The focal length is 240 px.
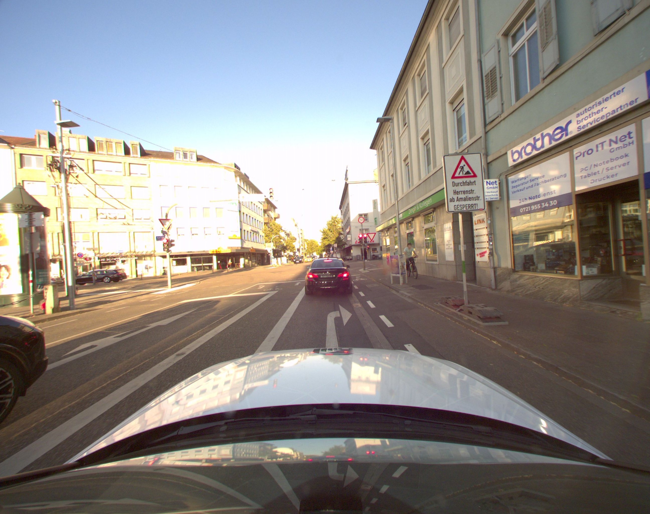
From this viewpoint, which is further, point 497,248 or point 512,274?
point 497,248

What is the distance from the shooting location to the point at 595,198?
503 cm

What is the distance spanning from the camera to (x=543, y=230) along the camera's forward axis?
723 cm

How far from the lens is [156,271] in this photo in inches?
1358

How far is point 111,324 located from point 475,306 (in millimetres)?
8759

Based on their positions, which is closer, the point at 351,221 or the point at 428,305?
the point at 428,305

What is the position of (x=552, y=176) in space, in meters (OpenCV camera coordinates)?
(5.00, -1.75, 5.46)

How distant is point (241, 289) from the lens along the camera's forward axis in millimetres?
12412

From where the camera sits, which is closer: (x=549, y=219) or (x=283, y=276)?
(x=549, y=219)

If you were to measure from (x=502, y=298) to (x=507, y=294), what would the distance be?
501 mm

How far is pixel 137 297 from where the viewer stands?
12622 millimetres

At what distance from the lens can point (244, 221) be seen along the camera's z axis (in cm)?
4365

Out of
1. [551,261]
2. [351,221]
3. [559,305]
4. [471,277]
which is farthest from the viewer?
[351,221]

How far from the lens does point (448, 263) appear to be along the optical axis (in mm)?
10369

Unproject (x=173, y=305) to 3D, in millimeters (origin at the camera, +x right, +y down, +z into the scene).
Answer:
(-5705, 1795, 8914)

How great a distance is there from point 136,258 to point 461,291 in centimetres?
4174

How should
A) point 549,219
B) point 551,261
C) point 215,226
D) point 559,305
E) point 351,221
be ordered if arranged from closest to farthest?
point 559,305 < point 551,261 < point 549,219 < point 215,226 < point 351,221

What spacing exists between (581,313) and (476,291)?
10.1ft

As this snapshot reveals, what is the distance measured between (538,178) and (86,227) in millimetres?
44535

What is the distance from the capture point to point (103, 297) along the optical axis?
12545 millimetres

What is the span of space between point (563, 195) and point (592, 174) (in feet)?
2.09

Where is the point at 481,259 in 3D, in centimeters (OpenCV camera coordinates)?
(507, 14, 809)

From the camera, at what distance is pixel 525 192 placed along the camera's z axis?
20.4 ft
